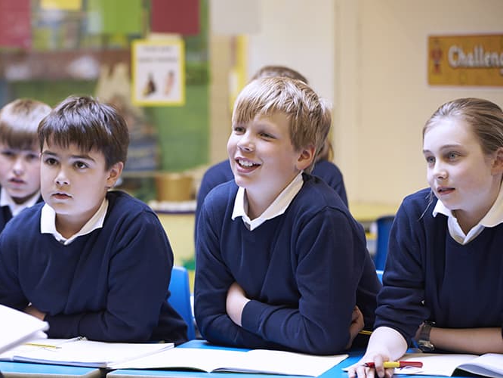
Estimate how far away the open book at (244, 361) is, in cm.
326.5
